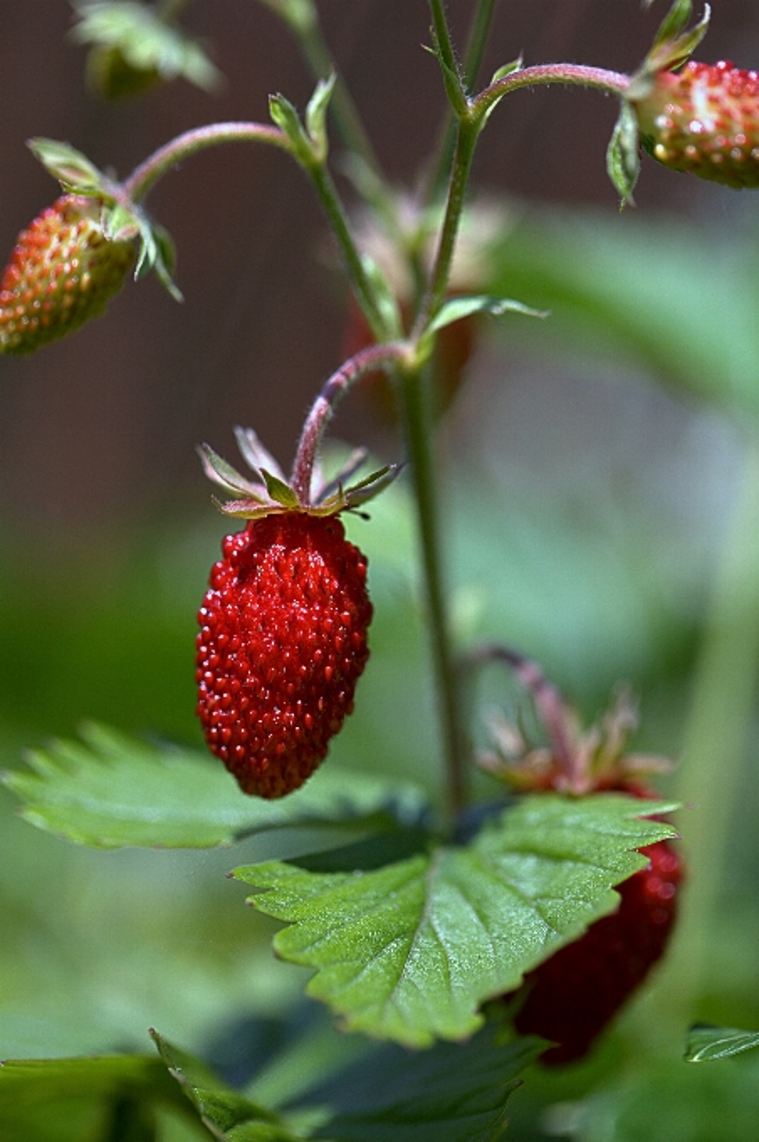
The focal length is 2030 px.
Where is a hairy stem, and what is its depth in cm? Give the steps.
Position in the image: (437, 588)
Edges: (410, 373), (454, 820)
Apparent span = √((454 - 410)² + (820 - 373)²) = 449 px
Actual span ≈ 3.1 cm
Depth = focal length · actual span / apparent span = 2030 · 3.1 / 449 = 14.0 cm
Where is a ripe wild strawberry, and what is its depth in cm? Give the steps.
Position in the image: (643, 895)
Edges: (533, 664), (590, 1047)
Apparent span = √((590 - 533)² + (1047 - 664)²) = 387 px
Actual span ≈ 2.6 cm
Depth = focal length · actual span / apparent span = 2030 · 2.6 / 387 = 13.6 cm
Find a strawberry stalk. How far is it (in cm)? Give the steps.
Position in the image: (193, 146)
Edges: (123, 183), (274, 126)
Apparent span = √((274 - 123)² + (183 - 126)²) = 161 px
Actual span ≈ 1.0 cm
Depth = focal length · actual span / apparent span = 2030 · 1.0 / 161 = 12.6 cm
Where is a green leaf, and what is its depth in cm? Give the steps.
Position in the image: (455, 912)
Edges: (287, 959), (670, 835)
Apparent span = √((670 - 287)² + (959 - 835)²) = 403 px
Actual span ≈ 2.4 cm
Depth = focal length · actual span / apparent span = 2030 · 2.4 / 403 = 12.1 cm
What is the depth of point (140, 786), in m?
0.148
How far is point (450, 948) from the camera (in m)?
0.119
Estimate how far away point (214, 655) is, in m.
0.125
